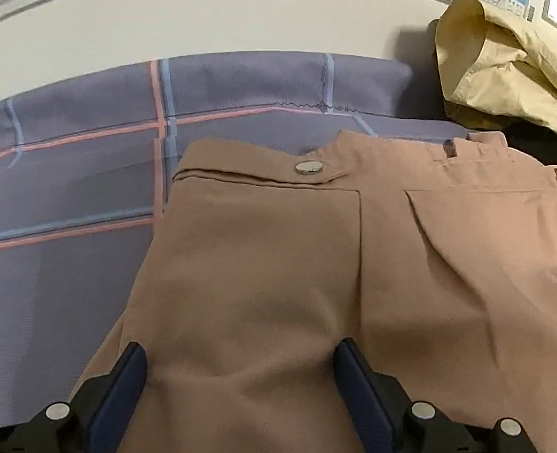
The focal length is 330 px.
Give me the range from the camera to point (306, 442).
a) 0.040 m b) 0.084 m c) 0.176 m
b
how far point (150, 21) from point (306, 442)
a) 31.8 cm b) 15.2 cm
a
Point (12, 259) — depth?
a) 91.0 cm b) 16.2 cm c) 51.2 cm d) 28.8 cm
b
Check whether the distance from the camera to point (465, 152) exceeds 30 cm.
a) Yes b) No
b
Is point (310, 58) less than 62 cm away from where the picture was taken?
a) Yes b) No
a
